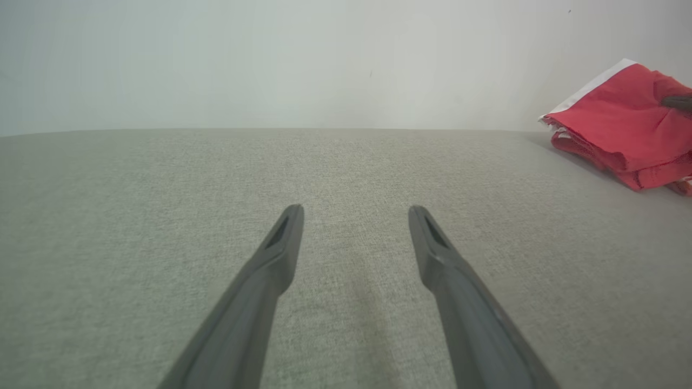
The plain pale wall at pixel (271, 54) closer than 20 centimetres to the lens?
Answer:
No.
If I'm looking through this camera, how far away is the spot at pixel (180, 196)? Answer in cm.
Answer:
17.8 centimetres.
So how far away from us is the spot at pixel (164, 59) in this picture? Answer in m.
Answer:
0.381 metres.
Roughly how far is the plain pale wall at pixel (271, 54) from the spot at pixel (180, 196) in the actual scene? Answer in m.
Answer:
0.324 metres.
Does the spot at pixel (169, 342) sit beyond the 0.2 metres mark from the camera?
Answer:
No.
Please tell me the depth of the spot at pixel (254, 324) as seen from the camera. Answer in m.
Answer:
0.064 metres.
